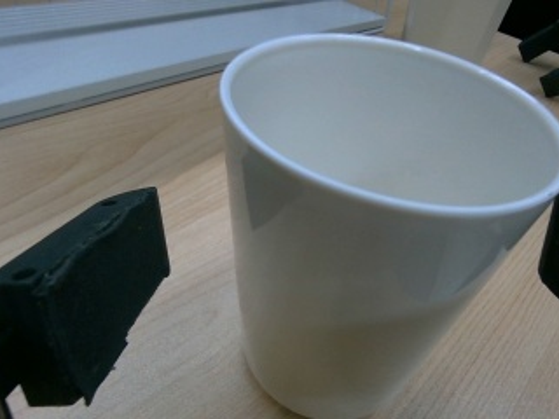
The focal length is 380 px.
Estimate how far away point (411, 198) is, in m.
0.121
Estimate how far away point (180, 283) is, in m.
0.159
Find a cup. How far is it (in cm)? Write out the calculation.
Location: (448, 25)
Opposite edges: (404, 31), (495, 31)
Size in pixels = 495 - 404 = 91 px
True size ~ 7.4 cm
Distance = focal length * true size / size in pixels = 380 * 7.4 / 91 = 30.9 cm
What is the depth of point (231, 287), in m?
0.162
